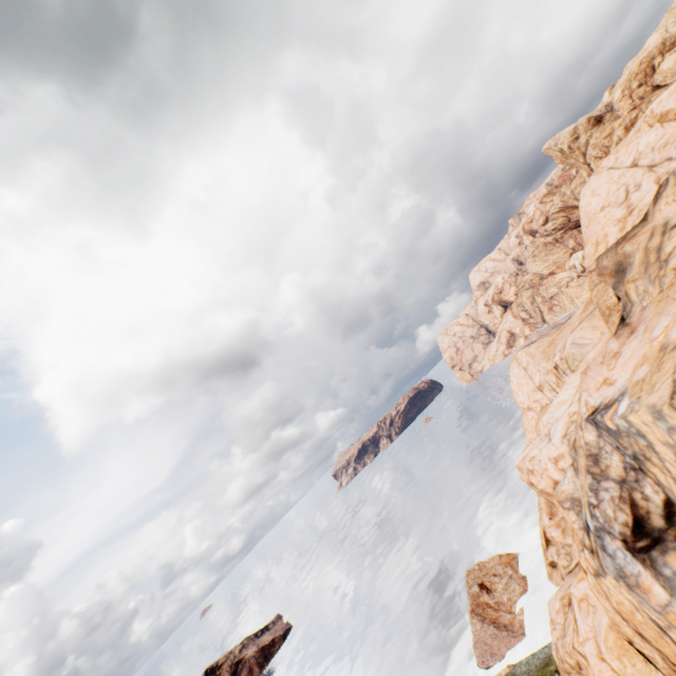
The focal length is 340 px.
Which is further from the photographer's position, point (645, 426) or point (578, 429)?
point (578, 429)

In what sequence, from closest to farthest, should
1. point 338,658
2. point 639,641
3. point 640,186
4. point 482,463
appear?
point 639,641, point 640,186, point 338,658, point 482,463

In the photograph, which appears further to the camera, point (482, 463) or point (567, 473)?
point (482, 463)

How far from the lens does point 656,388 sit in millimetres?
8406

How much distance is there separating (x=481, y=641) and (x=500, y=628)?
2584 millimetres

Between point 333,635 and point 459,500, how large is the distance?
122ft

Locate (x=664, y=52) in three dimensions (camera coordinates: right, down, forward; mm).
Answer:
(74594, -65195, 77125)

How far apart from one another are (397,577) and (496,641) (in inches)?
1334

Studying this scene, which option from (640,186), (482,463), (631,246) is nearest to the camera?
(631,246)

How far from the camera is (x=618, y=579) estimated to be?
10.2m

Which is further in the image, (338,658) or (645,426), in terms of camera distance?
(338,658)

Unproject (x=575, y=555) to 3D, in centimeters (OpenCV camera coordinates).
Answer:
(2244, 2054, 3198)

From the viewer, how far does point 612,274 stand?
2158 cm

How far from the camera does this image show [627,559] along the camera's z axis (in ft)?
33.0

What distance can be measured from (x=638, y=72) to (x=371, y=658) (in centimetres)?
13309

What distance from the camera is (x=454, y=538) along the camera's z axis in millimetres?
61250

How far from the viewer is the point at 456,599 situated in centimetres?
4753

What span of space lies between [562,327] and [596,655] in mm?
25245

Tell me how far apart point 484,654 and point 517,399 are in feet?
91.2

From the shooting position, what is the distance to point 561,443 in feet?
50.1

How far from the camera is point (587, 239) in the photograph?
2995cm

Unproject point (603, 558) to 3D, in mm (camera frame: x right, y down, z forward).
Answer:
(8418, 6979, 10711)

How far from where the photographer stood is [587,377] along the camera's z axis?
12.0 metres
